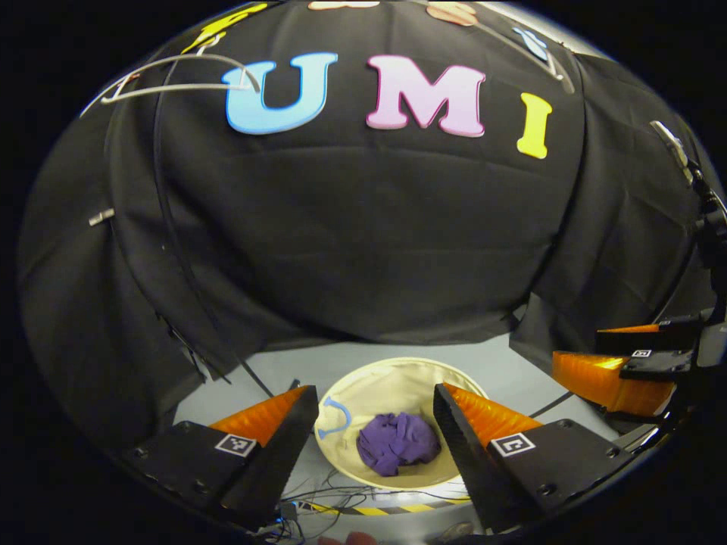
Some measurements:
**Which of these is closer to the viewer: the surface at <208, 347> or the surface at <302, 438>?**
Looks like the surface at <302, 438>.

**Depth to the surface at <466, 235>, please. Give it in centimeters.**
Estimated at 69 centimeters.

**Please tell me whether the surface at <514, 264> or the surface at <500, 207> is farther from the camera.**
The surface at <514, 264>, it's more distant.

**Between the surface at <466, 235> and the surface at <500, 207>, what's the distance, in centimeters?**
It comes to 16 centimeters.

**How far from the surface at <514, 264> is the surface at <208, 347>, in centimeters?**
It's about 132 centimeters.

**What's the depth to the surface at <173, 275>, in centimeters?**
69 centimeters.

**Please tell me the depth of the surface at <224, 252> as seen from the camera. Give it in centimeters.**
The camera is 68 centimeters from the surface at <224, 252>.

